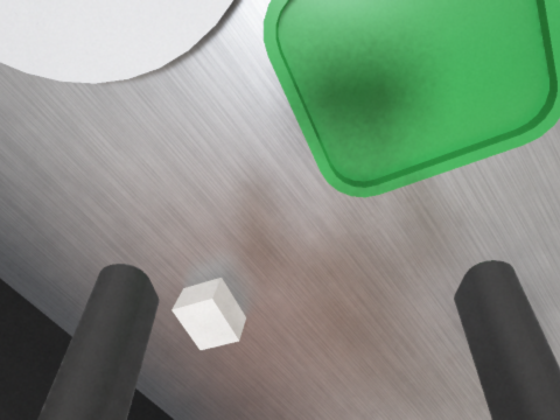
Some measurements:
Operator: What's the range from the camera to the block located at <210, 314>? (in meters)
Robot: 0.311
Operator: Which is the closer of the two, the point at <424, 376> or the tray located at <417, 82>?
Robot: tray located at <417, 82>
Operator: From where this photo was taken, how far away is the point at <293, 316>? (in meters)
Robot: 0.335
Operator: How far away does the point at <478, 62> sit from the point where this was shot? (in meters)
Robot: 0.221
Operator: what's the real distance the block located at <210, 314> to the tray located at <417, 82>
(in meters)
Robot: 0.221
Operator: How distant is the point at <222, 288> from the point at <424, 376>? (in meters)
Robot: 0.195
